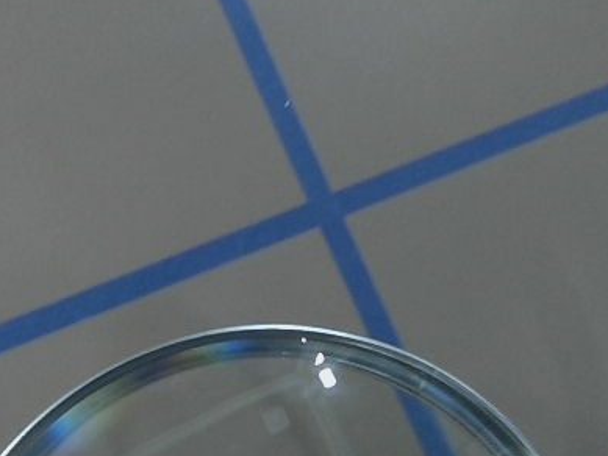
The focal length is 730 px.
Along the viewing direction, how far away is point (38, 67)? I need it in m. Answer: Depth: 0.270 metres.
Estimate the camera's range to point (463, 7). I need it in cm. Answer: It's 29.9 centimetres away.
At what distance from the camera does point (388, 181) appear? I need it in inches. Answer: Close to 11.0 inches.
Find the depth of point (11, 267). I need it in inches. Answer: 10.0 inches from the camera.
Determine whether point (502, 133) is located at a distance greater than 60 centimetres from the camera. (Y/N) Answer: N
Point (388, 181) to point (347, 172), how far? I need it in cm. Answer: roughly 1.6 centimetres
